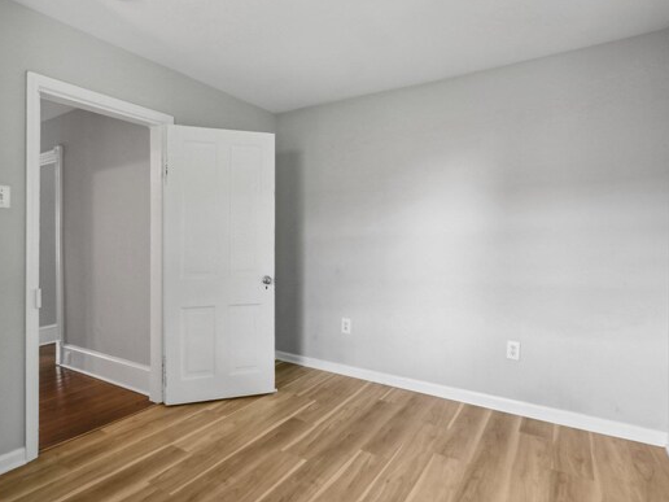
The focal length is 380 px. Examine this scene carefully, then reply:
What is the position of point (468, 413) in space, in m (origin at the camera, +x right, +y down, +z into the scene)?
(0.96, 1.17, 2.81)

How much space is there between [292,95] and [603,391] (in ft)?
10.6

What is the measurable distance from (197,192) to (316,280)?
1433mm

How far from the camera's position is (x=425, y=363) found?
3148mm

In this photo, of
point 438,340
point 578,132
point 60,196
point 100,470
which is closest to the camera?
point 100,470

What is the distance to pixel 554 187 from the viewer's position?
2.64 metres

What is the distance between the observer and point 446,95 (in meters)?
3.00

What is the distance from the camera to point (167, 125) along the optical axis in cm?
274

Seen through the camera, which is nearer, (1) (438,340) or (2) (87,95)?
(2) (87,95)

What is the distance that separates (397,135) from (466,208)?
851 millimetres

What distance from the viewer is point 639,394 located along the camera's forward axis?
8.04ft

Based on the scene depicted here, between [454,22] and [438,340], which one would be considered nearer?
[454,22]

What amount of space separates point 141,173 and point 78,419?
1.93 meters

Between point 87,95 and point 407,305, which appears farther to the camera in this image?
point 407,305

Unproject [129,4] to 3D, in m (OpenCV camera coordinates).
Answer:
(-1.13, -1.36, 2.00)

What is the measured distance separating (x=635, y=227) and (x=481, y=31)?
154 cm

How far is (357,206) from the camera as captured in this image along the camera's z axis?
344 cm

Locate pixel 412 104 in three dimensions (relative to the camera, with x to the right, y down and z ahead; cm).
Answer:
(65, -122, 314)

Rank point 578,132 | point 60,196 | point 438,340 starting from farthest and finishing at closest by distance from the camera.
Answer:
point 60,196 → point 438,340 → point 578,132

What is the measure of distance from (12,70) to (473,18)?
8.48 ft

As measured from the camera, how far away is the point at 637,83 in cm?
240

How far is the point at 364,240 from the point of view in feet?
11.2

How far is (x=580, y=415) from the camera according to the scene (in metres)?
2.60
